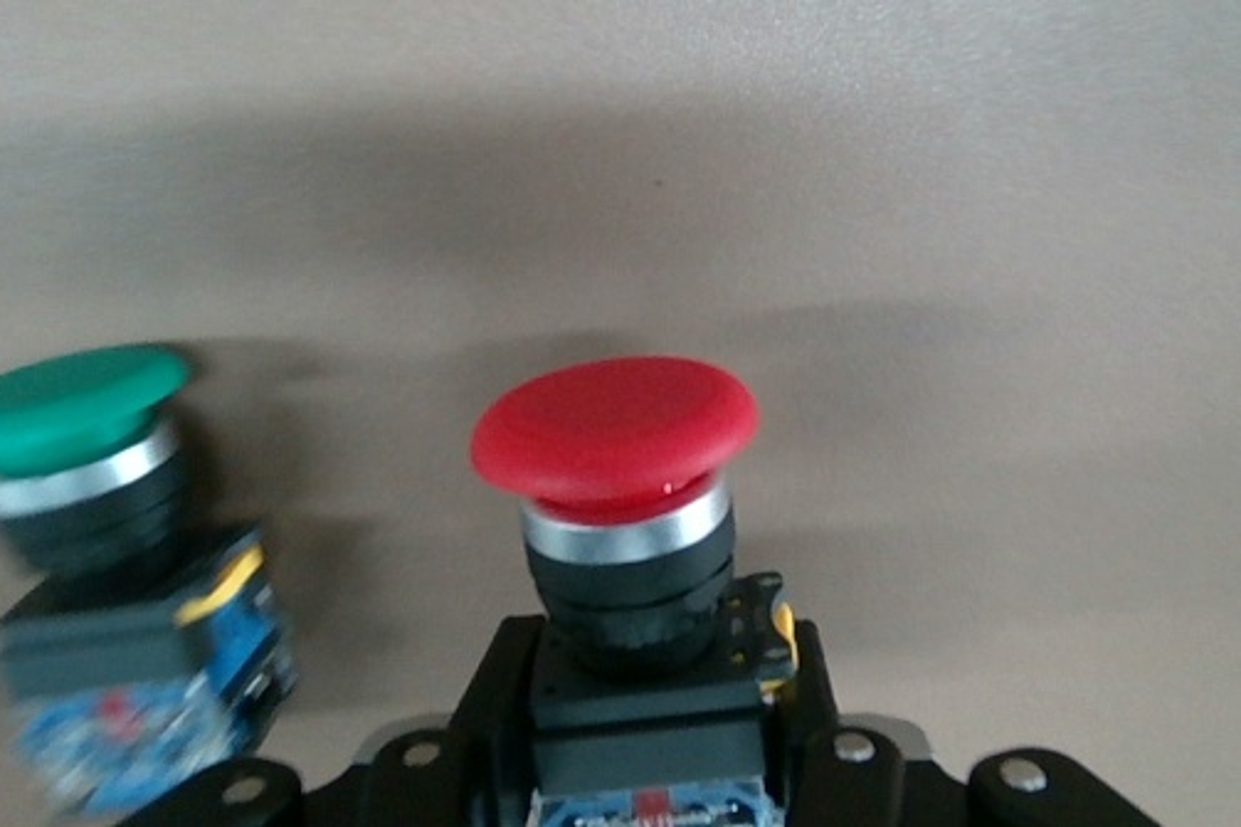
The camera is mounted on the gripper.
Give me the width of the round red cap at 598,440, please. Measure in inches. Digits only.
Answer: 1.6
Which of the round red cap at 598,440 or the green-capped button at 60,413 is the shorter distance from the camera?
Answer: round red cap
